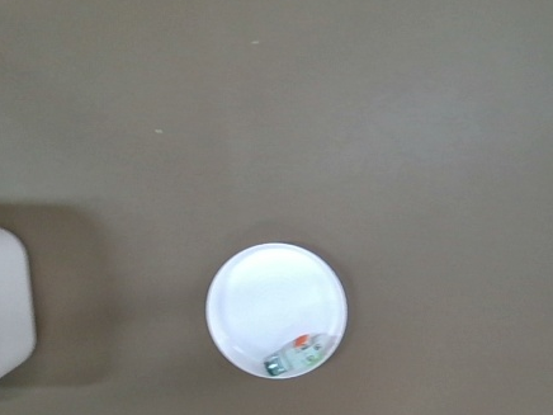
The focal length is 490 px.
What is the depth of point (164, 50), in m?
0.619
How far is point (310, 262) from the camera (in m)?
0.646
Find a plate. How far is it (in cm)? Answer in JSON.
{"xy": [275, 293], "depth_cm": 66.0}
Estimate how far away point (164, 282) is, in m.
0.671
